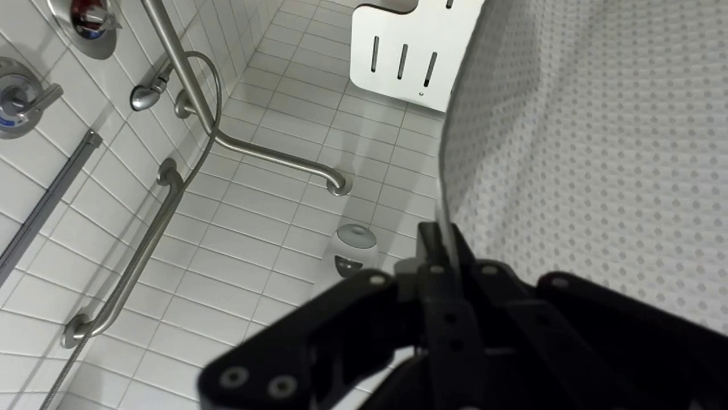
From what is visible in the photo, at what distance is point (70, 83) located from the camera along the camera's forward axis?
2.500ft

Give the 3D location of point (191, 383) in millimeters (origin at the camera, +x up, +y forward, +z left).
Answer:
(-450, 1052, 435)

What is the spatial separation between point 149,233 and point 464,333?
115.2 centimetres

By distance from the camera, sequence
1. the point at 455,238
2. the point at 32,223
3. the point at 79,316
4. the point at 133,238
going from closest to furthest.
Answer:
1. the point at 455,238
2. the point at 32,223
3. the point at 79,316
4. the point at 133,238

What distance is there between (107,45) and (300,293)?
28.97 inches

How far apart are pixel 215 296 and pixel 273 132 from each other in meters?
0.55

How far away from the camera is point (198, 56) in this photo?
3.641ft

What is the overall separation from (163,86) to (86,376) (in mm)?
741

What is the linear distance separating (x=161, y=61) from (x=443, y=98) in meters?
0.84

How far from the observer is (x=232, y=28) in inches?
51.12

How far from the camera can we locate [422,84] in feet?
4.42

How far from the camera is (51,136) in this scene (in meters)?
0.76

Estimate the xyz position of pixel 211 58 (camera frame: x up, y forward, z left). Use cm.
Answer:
(42.8, 122.3, 44.9)

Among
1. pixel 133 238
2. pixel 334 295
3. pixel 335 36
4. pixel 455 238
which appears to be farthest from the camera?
pixel 335 36

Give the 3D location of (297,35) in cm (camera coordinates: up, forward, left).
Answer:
(63.5, 155.9, 24.9)

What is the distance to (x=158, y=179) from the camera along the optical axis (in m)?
1.14

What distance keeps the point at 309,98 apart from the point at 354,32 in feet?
0.99

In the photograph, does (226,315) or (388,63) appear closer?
(226,315)

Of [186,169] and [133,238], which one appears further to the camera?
[186,169]

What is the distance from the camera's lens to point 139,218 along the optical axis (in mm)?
1112

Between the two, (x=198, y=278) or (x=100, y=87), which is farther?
(x=198, y=278)

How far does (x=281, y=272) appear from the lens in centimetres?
119.2

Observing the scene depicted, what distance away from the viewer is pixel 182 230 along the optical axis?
1.22 metres
